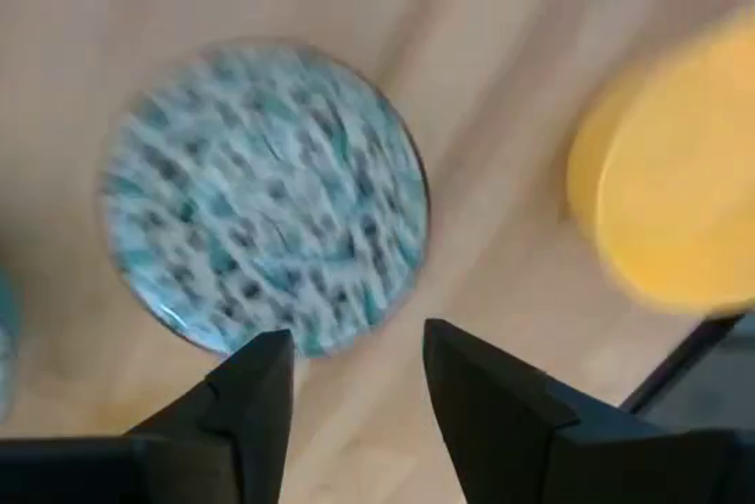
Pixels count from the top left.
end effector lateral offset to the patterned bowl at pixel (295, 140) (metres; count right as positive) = -0.017
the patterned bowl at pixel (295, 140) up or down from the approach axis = up
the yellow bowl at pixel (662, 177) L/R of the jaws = right
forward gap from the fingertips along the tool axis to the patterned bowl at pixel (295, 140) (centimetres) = 7.4
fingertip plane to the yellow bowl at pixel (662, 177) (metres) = 0.118
